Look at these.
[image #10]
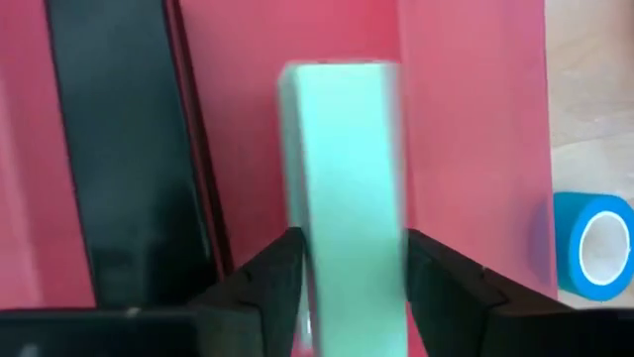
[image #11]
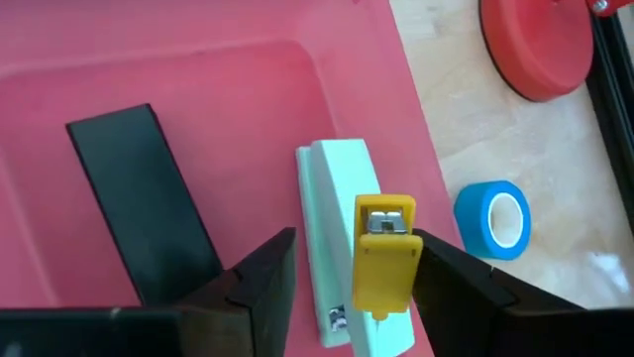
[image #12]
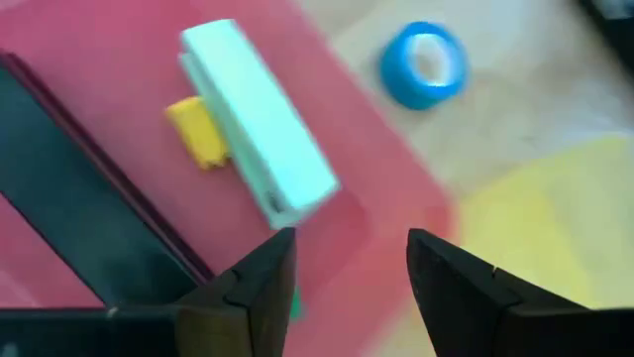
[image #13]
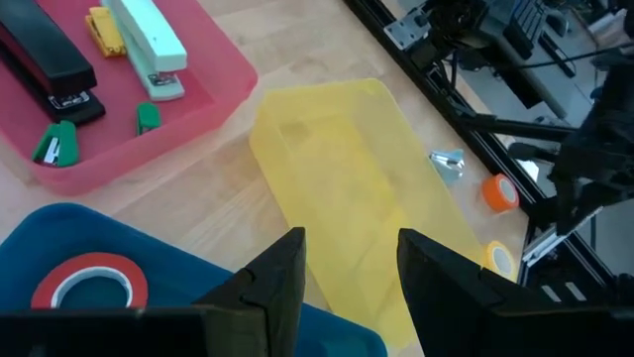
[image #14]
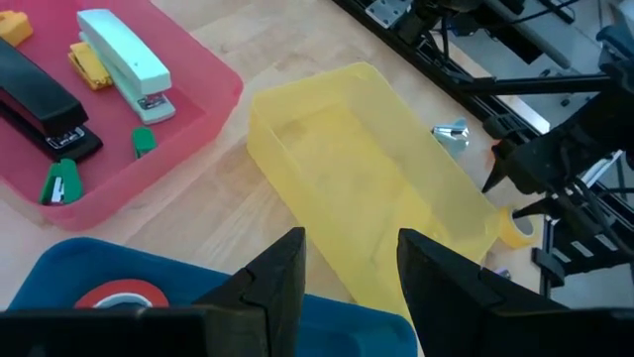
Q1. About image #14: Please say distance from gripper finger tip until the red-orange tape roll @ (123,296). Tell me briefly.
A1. 19.2 cm from the fingertips.

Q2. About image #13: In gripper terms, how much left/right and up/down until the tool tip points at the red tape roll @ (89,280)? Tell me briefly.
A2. 17.6 cm left and 8.9 cm down, roughly.

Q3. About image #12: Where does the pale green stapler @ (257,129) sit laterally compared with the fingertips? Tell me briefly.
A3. About 4.1 cm left.

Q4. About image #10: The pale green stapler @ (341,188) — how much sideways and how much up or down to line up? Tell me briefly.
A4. Roughly 0.4 cm left and 2.1 cm up.

